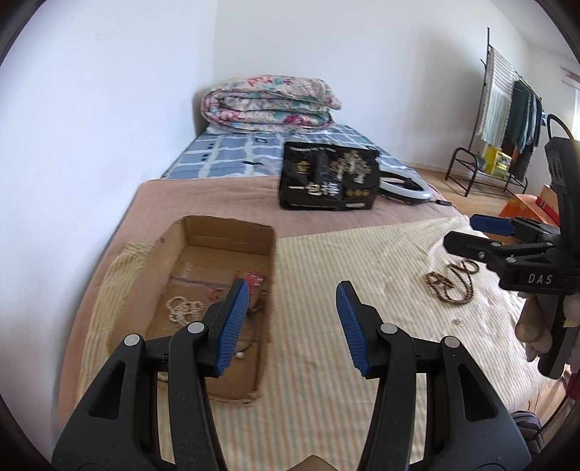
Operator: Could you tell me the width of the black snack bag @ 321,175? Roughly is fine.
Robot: ~0.15 m
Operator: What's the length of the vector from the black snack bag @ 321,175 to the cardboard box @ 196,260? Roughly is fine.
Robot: ~0.31 m
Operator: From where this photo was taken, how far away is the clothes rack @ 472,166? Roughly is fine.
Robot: ~1.52 m
